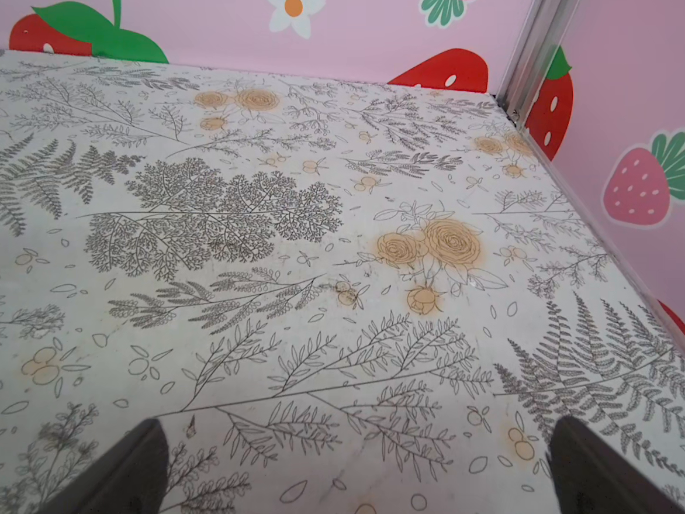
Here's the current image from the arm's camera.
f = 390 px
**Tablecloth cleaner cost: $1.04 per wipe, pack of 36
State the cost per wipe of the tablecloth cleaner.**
The tablecloth cleaner costs $1.04 per wipe.

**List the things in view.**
A white surface with a leaf and flower print, pink panels with strawberries and flowers on them, a corner post, and two dark gripper tips at the bottom edge.

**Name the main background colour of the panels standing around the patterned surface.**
Light pink

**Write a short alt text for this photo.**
A surface printed with botanical line drawings, enclosed by panels decorated with fruit.

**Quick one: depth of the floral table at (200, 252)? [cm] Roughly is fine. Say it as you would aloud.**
Twenty-four centimetres.

